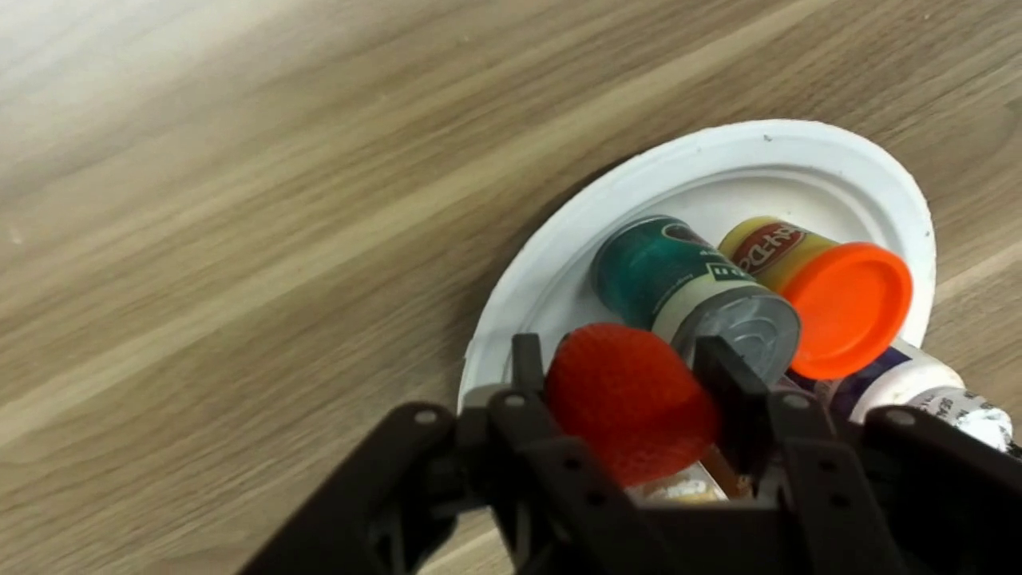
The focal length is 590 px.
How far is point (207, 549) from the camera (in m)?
0.24
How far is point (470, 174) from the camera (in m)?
0.20
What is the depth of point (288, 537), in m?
0.09
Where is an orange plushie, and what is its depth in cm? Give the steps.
Pixel: (627, 398)
Endpoints: (564, 338), (693, 462)
Apparent span = √((693 - 564)² + (462 - 338)²) = 179 px
True span ≈ 4.4 cm
Depth = focal length · true span / apparent span = 590 · 4.4 / 179 = 14.5 cm
